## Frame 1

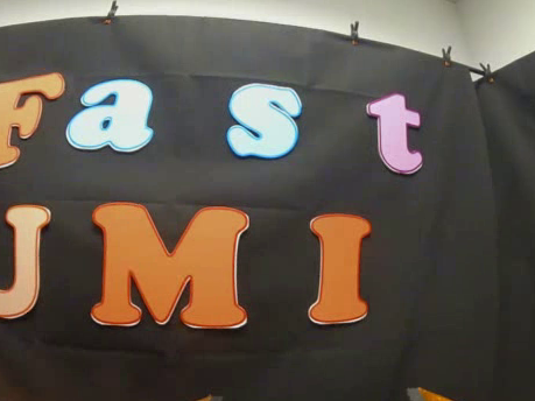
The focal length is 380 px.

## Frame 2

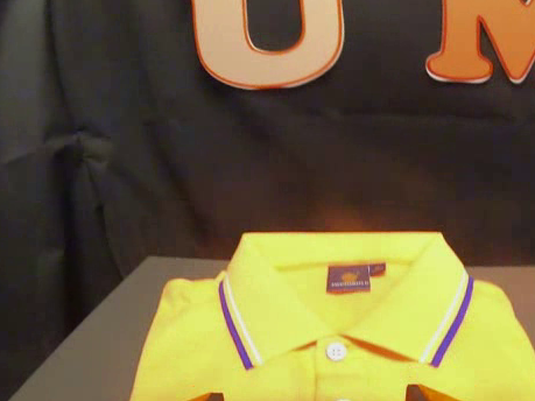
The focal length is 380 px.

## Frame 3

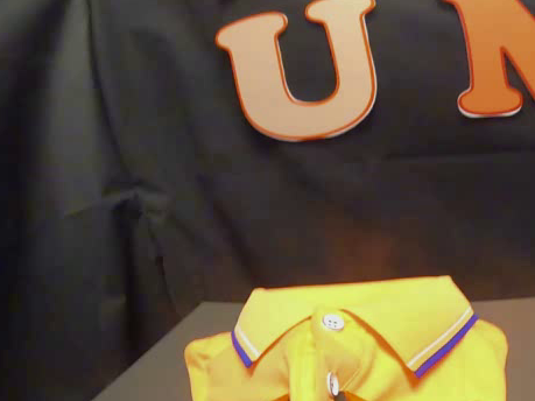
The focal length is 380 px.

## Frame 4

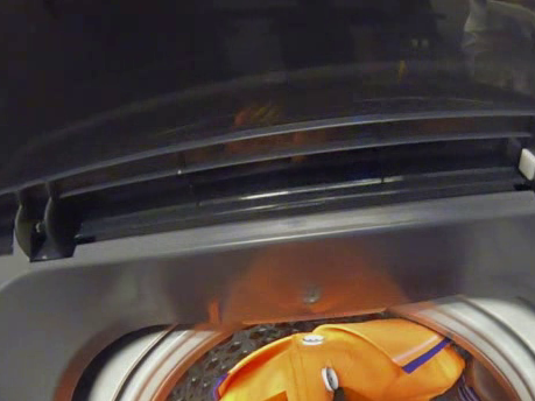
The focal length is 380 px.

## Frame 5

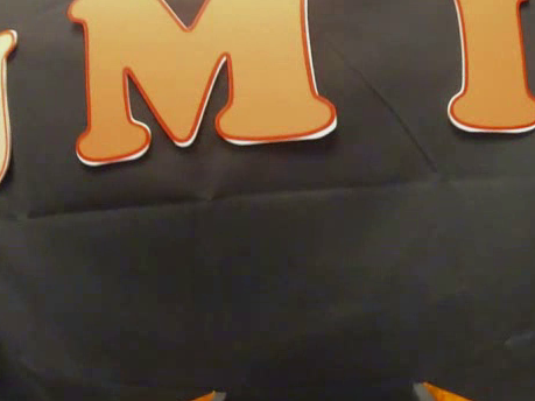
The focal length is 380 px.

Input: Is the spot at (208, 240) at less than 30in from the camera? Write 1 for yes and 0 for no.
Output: 1
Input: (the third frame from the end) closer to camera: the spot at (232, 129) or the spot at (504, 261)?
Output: The spot at (504, 261).
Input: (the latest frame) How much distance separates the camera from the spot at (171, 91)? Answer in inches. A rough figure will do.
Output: ~19in.
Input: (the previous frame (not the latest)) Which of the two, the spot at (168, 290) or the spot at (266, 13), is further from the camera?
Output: The spot at (168, 290).
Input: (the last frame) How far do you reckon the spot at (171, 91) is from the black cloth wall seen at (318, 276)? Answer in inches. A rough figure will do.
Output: ~14in.
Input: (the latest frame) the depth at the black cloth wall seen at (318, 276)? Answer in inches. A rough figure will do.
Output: ~21in.
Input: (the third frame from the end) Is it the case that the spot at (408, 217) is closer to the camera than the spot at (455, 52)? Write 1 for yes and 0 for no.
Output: 0
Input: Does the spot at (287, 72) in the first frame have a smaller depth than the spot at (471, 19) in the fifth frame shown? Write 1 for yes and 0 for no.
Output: 0
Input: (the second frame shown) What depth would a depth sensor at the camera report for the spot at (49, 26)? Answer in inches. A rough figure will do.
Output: ~25in.
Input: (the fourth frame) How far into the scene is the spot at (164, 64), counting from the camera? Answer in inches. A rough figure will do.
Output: ~5in.
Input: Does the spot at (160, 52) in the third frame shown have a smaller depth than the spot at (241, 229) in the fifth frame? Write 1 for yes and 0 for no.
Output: 0
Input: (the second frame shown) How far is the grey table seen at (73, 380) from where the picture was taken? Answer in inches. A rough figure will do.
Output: ~8in.
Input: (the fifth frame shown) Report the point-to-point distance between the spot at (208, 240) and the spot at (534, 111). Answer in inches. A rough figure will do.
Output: ~21in.
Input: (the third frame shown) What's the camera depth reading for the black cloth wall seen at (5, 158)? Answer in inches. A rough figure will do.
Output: ~25in.
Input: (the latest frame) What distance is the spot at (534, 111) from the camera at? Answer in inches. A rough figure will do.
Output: ~18in.
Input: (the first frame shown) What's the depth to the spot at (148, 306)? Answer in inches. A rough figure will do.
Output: ~32in.
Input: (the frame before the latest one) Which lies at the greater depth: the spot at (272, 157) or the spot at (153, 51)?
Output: The spot at (272, 157).
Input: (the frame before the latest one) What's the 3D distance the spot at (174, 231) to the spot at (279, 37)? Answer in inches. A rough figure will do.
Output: ~4in.
